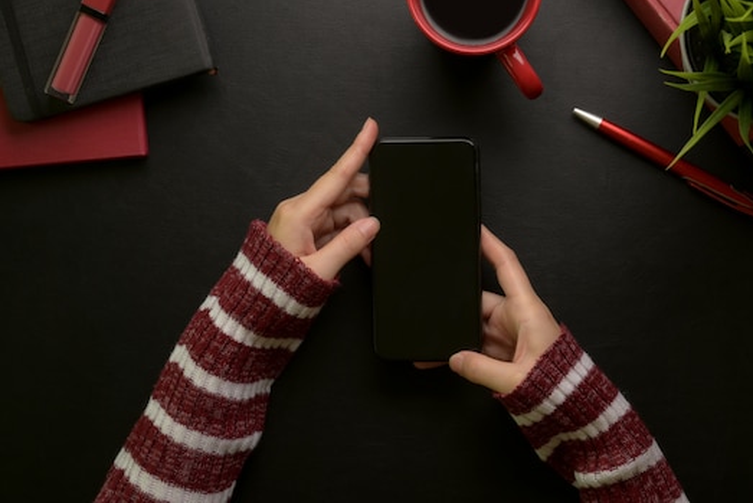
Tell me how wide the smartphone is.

0.070 m

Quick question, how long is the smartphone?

0.151 m

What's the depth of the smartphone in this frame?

0.678 m

